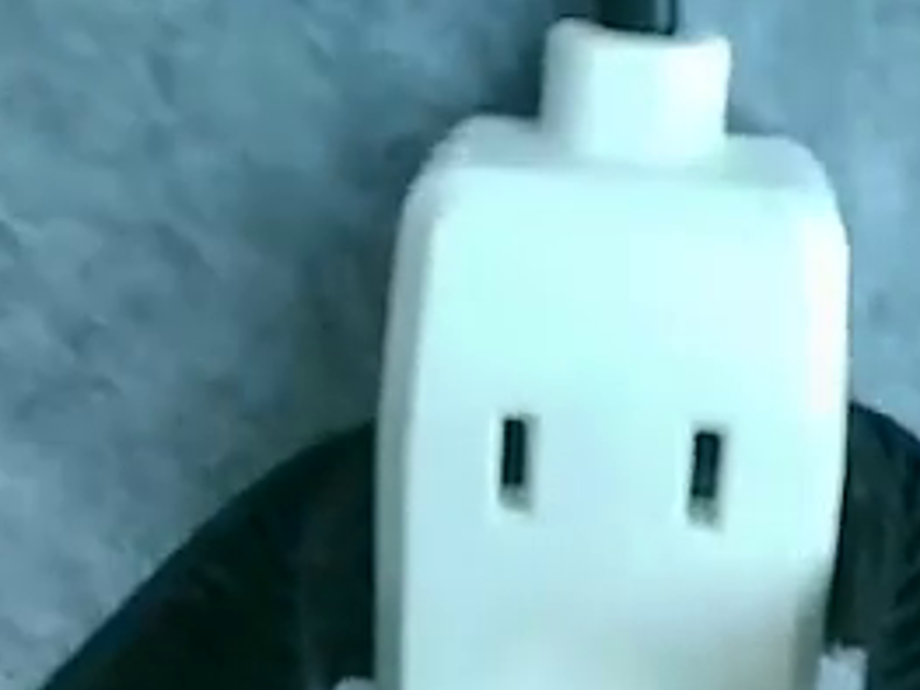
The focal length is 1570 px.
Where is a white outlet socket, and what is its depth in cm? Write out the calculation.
Position in the image: (613, 502)
Edges: (381, 434), (841, 465)
Span in the image = sqrt((841 - 381)**2 + (465 - 434)**2) = 461 px
True span ~ 3.0 cm
Distance = focal length * true span / span in the image = 1570 * 3.0 / 461 = 10.2 cm
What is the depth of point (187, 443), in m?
0.118
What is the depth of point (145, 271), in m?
0.110
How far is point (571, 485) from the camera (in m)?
0.100
